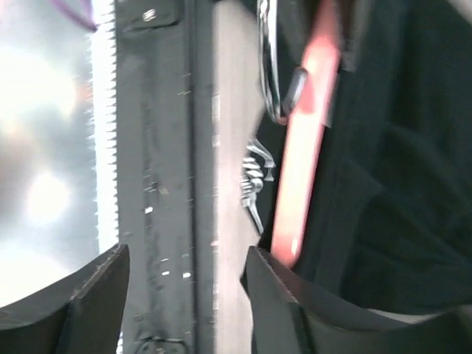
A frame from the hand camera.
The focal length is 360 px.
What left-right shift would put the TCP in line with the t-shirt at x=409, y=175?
Should be 231 mm right.
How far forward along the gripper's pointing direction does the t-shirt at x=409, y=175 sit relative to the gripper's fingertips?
Approx. 186 mm.
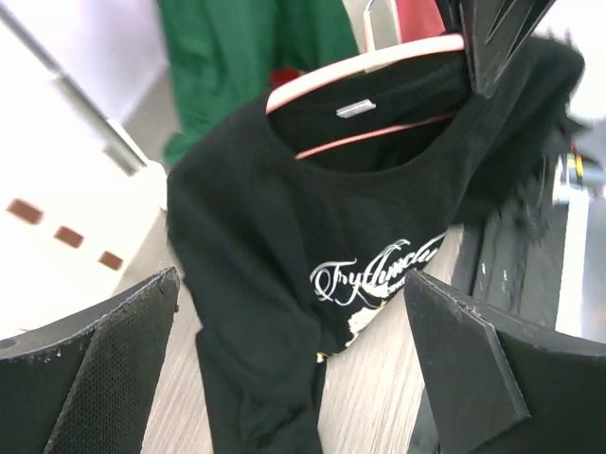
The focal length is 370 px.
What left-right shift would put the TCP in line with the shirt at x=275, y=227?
Should be 23 mm left.
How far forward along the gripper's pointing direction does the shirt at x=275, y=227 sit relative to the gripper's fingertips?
Approx. 147 mm.
